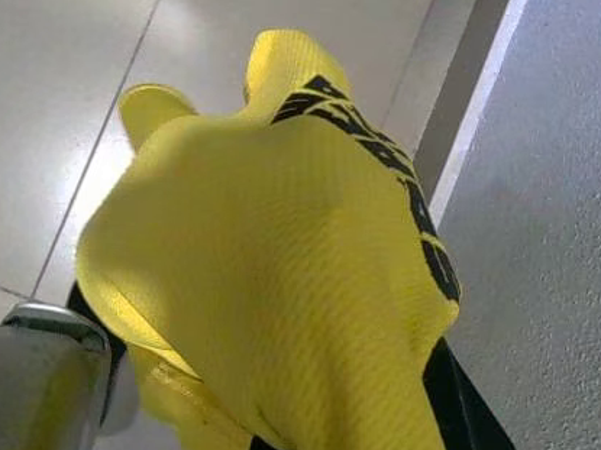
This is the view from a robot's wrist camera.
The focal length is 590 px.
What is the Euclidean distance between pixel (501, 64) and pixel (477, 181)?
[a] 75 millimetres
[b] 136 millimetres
b
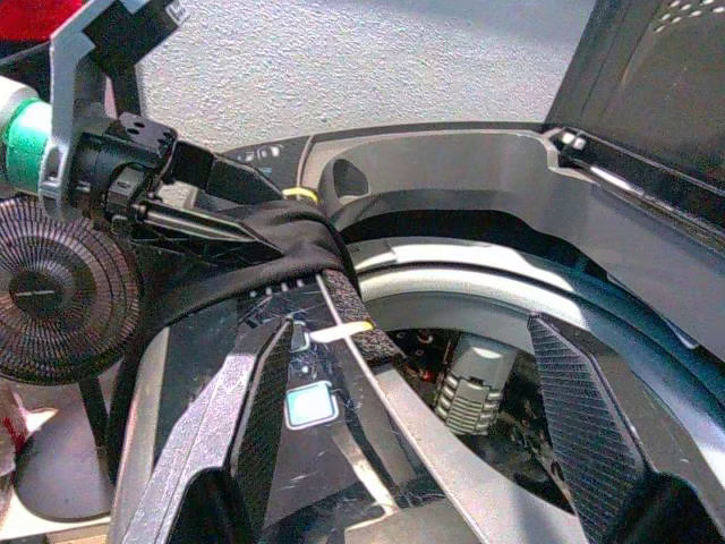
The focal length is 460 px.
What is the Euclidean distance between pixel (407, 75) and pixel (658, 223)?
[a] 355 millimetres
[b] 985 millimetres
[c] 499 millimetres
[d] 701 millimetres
a
